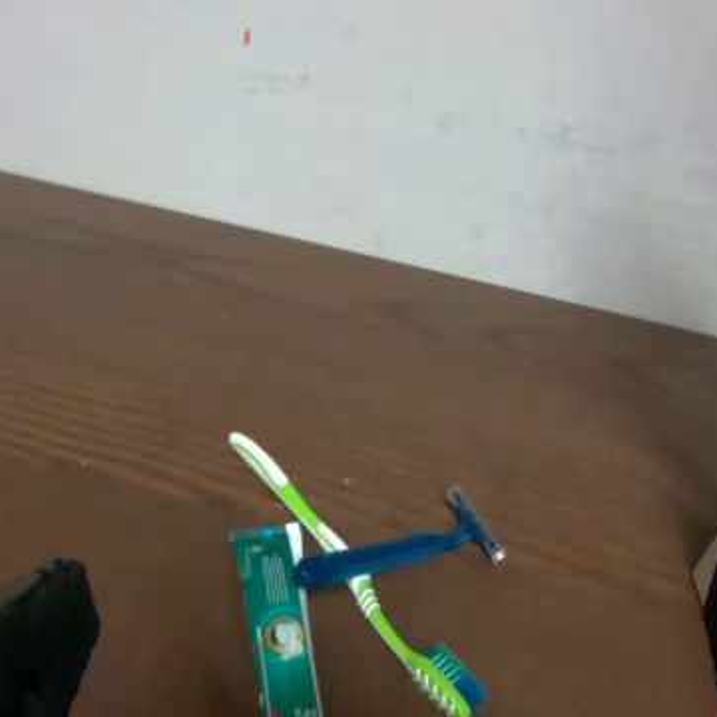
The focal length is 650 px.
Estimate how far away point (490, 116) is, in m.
0.541
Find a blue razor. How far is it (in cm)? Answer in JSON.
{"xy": [321, 570], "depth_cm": 28.2}
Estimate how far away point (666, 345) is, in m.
0.582
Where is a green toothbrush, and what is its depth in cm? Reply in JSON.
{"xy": [435, 668], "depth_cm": 26.0}
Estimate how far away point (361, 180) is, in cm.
58.6
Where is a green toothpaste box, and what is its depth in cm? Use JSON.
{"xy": [267, 548], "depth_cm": 29.3}
